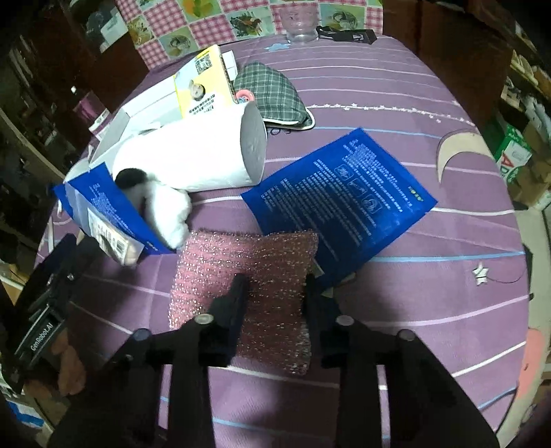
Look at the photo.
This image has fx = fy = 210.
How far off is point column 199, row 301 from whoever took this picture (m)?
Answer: 0.121m
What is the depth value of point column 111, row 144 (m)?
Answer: 0.290m
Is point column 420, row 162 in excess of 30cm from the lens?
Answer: No
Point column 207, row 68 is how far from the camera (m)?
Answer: 0.168m
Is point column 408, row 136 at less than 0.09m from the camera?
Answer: No
